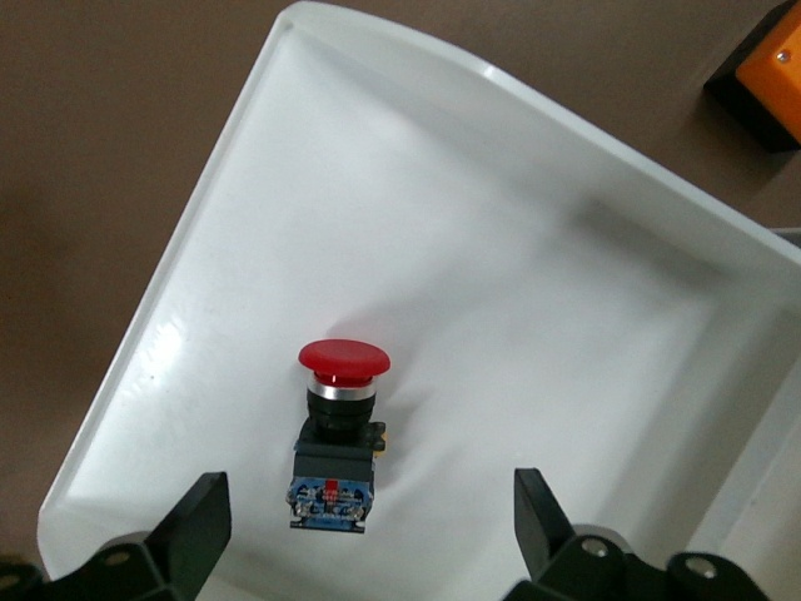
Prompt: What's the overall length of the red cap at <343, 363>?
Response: About 3.7 cm

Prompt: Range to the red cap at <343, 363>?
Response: About 20.0 cm

